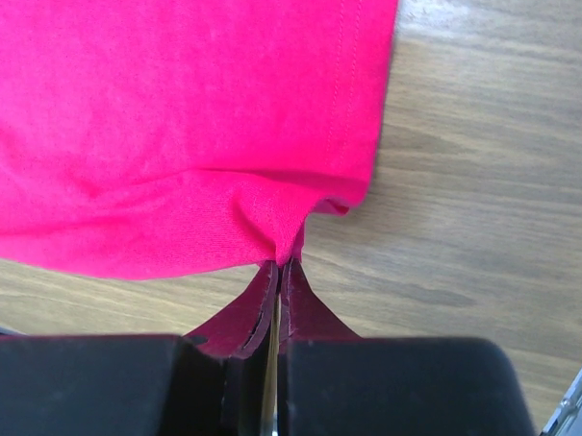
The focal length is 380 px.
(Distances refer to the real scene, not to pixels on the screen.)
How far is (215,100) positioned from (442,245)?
0.13m

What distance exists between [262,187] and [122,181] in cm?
8.2

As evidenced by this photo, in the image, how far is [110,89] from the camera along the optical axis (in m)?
0.19

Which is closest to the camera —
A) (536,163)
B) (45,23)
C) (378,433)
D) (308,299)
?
(378,433)

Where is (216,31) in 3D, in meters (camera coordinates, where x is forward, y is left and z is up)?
(0.167, 0.033, 0.082)

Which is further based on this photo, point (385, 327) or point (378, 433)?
point (385, 327)

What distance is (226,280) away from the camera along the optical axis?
222mm

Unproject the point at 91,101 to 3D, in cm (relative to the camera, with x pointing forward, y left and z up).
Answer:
(19.2, 10.1, 5.9)

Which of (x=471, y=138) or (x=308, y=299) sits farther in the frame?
(x=471, y=138)

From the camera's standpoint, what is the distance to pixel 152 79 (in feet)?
0.59

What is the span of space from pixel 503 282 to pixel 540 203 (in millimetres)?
43

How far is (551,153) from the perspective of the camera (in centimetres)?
15.6

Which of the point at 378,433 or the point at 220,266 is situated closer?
the point at 378,433

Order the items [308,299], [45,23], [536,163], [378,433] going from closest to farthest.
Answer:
[378,433], [308,299], [536,163], [45,23]

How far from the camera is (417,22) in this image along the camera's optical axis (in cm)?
14.9

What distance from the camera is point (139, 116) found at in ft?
0.62

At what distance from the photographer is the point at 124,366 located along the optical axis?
0.107 ft

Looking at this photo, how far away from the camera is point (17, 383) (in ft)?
0.10

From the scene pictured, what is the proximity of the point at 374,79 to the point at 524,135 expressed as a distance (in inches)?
2.63

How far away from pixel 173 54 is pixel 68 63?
5.7cm

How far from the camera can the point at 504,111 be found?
0.505 feet

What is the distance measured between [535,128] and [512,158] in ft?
0.05

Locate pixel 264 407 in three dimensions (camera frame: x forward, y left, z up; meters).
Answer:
(0.067, 0.005, -0.034)
